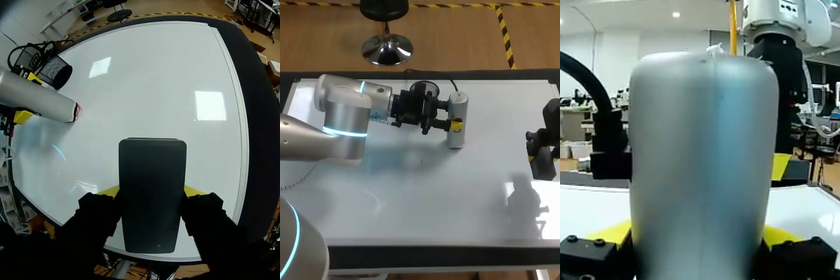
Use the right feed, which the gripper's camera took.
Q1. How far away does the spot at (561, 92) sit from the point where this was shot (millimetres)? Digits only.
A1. 4465

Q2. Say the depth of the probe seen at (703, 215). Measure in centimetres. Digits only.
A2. 7.3

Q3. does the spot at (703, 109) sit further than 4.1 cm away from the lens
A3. yes

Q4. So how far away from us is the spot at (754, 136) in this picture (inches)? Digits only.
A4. 3.0

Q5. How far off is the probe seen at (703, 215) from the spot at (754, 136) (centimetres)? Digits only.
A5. 3.0

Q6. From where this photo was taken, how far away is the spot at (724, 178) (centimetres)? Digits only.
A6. 7.3

